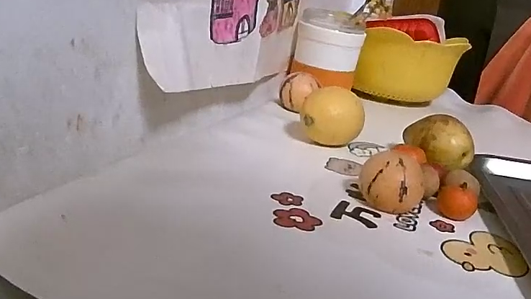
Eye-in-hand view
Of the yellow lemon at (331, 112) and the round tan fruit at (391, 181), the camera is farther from the yellow lemon.
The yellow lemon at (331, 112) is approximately 5.6 cm in width.
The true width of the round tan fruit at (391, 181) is 4.4 cm.
